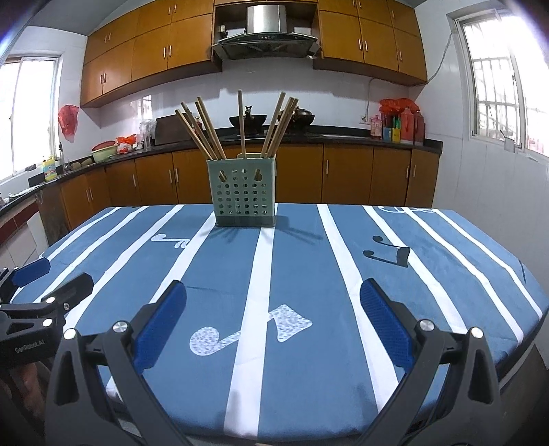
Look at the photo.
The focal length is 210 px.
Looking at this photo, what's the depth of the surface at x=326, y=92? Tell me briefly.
Somewhere near 1.739 m.

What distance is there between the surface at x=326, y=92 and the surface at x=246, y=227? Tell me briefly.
My estimate is 1.921 m.

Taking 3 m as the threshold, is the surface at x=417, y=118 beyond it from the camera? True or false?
False.

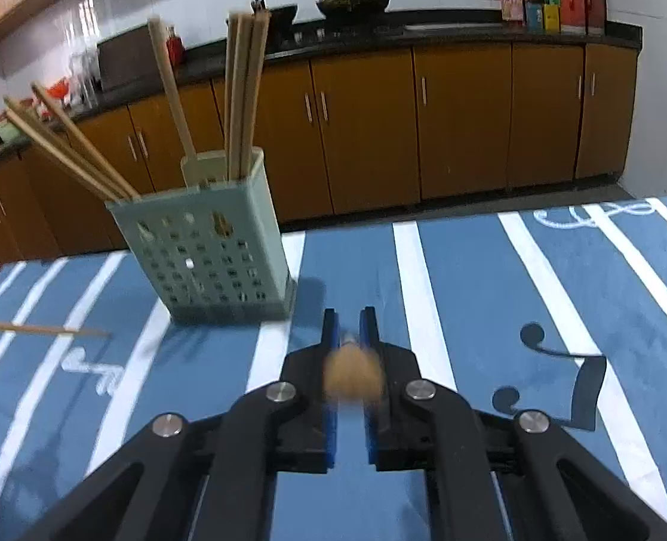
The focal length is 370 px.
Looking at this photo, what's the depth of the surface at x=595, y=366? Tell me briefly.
Somewhere near 0.233 m.

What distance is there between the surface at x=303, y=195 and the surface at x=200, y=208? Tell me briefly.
My estimate is 1.287 m.

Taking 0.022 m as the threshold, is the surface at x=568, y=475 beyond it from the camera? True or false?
True.

